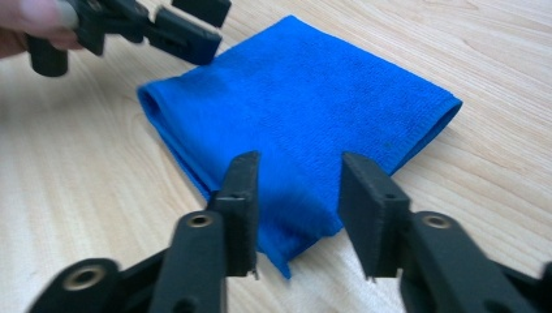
estimated 3D distance, the spot at pixel <100, 86> to the spot at pixel <333, 210> ... 229mm.
estimated 3D distance, the spot at pixel <406, 138> to the spot at pixel <21, 291> ... 217mm.
estimated 3D distance, the spot at pixel <410, 162> to the spot at pixel <264, 245> ... 98mm.
the spot at pixel <100, 86> depth estimate ... 246mm.
more distant: the spot at pixel <410, 162> or the spot at pixel <333, 210> ... The spot at pixel <410, 162>.
the spot at pixel <21, 291> depth from viewpoint ... 146mm.
front-most of the spot at pixel <264, 245>, the spot at pixel <406, 138> ... The spot at pixel <264, 245>.
measured depth of the spot at pixel <199, 155> ... 165mm.
